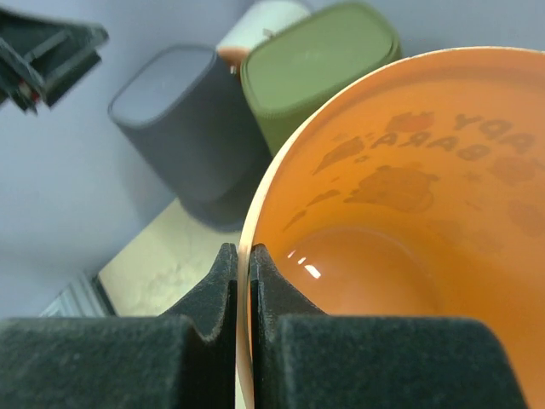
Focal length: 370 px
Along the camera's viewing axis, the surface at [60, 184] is 76.4 centimetres out.
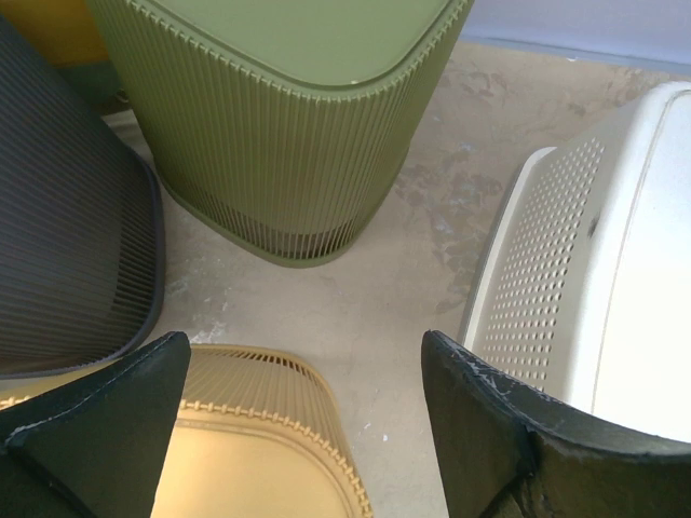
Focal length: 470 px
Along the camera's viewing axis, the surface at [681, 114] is 36.7 centimetres out.
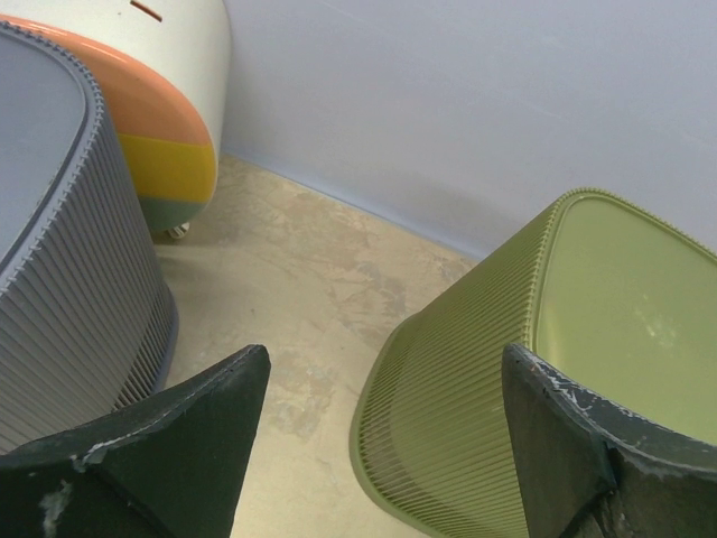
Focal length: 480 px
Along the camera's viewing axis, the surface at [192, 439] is 9.6 centimetres out.
